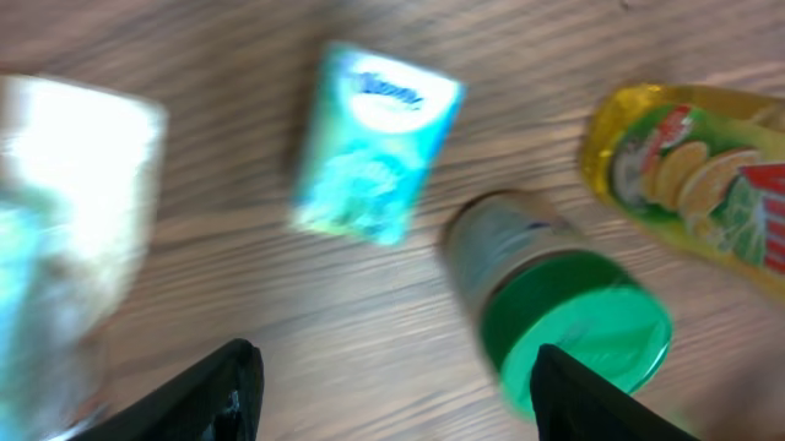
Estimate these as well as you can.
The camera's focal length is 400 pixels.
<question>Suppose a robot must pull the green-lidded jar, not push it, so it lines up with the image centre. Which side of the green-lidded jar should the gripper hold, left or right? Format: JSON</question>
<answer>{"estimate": "left"}</answer>
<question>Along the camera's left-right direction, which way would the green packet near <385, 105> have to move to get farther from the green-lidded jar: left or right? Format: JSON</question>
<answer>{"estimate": "left"}</answer>
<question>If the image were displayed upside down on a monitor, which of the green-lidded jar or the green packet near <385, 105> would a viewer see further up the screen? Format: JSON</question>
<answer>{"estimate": "the green-lidded jar"}</answer>
